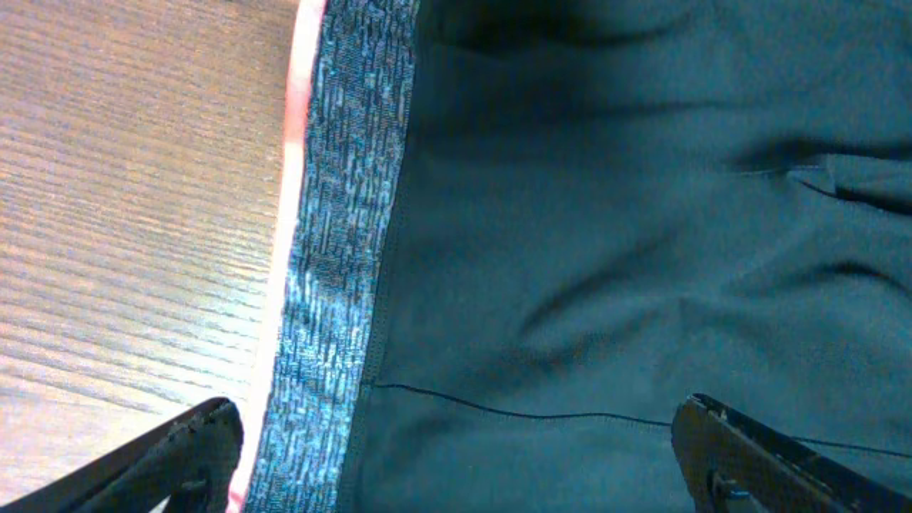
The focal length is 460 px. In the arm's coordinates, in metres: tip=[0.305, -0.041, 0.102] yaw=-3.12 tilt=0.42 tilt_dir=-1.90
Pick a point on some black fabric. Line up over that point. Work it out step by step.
Black fabric: at (647, 254)
Where the gripper would land: (419, 320)
Offset right in the image ≈ 0.107 m
Offset up in the image ≈ 0.029 m
Image right, in the arm's axes = (cos(yaw), sin(yaw)) = (cos(-3.12), sin(-3.12)) = (-1.000, -0.022)
Image up, in the arm's axes = (-sin(yaw), cos(yaw)) = (0.022, -1.000)
Move = offset right × image right + offset up × image up = 0.107 × (-1.000, -0.022) + 0.029 × (0.022, -1.000) = (-0.106, -0.031) m
New position = tip + move = (0.305, -0.041) + (-0.106, -0.031) = (0.199, -0.072) m
Distance to move = √((-0.106)² + (-0.031)²) = 0.110 m
Lined up to begin with (within 0.02 m)? 0.110 ≥ 0.02, so no
